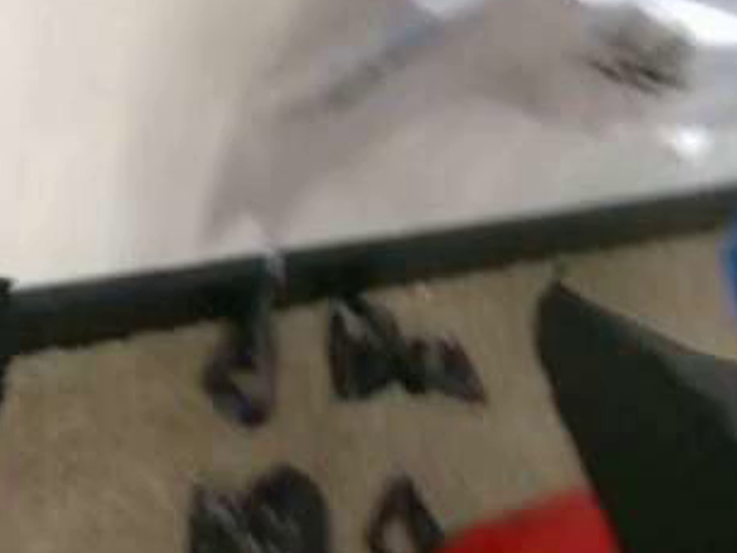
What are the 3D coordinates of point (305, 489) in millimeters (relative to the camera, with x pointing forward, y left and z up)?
(527, 43, -107)

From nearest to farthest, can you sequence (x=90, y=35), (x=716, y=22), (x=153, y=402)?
(x=90, y=35), (x=716, y=22), (x=153, y=402)

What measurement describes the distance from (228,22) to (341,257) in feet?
0.715

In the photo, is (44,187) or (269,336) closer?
(44,187)

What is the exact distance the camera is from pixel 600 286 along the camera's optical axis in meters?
0.733

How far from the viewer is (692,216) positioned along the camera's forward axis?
75.8 cm

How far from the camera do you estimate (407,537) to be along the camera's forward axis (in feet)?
1.798

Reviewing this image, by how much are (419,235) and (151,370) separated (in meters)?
0.201

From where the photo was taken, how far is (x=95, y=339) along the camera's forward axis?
0.477 meters

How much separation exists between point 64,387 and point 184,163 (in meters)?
0.159

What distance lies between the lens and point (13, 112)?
32.3 centimetres

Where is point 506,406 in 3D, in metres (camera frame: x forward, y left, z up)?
(0.635, -0.102, -0.076)

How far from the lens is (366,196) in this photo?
505 millimetres

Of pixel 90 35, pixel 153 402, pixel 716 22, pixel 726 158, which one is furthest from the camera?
pixel 726 158

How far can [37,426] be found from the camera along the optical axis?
456 mm

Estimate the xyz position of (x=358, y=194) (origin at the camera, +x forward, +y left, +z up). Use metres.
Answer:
(0.502, 0.008, 0.038)

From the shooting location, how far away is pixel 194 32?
1.122ft

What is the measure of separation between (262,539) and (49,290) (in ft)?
0.602

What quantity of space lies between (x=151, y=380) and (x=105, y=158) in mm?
168

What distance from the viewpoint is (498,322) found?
666mm

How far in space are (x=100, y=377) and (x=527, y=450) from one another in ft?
1.073

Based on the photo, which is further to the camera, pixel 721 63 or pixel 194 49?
pixel 721 63

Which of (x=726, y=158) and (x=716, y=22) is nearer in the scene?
(x=716, y=22)
